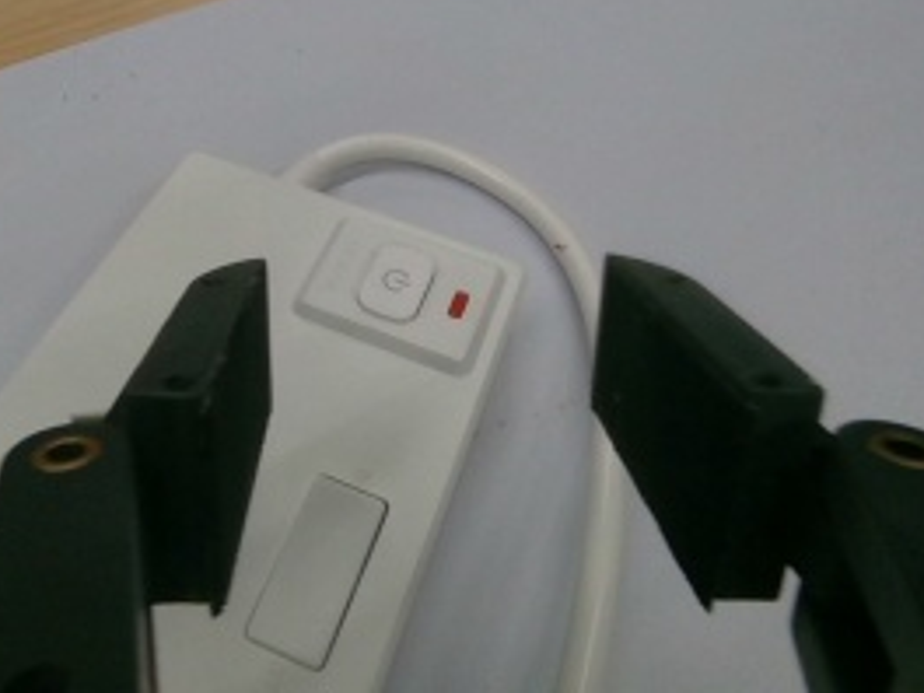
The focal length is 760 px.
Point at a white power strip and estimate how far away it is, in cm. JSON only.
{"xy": [313, 432], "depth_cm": 14.1}
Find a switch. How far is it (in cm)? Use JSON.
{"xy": [393, 285], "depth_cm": 15.9}
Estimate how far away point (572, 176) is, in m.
0.216
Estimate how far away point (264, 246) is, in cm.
16.6
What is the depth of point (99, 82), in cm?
23.3
